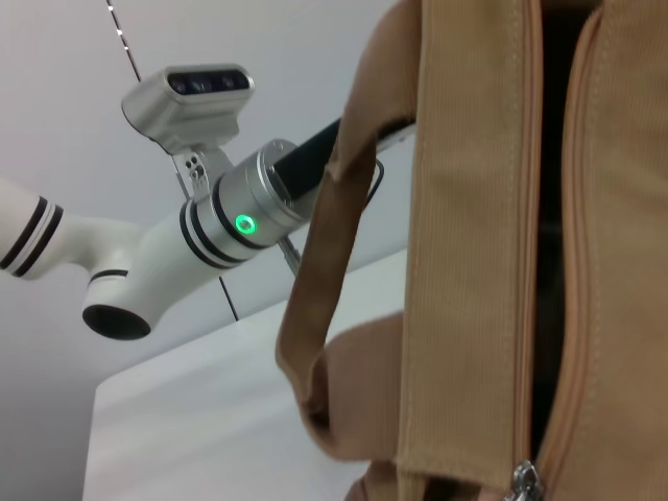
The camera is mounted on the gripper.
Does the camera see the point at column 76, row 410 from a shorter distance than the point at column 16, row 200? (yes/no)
No.
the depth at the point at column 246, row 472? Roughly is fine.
Roughly 52 cm.
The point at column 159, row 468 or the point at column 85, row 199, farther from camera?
The point at column 85, row 199.
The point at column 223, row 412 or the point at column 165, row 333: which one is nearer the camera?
The point at column 223, row 412.
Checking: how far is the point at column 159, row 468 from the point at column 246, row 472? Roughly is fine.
Roughly 11 cm.
